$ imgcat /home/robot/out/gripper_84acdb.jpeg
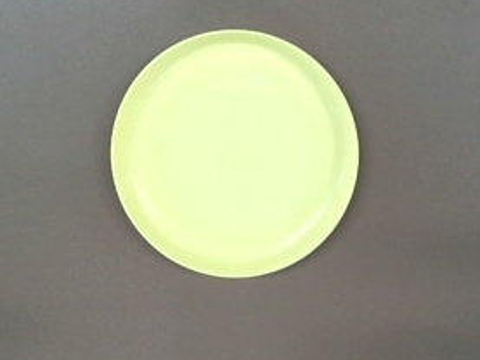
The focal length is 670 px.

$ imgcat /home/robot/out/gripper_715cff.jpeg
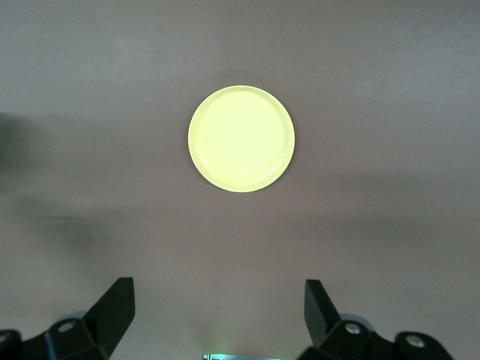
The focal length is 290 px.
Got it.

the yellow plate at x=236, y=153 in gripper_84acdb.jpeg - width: 188 mm
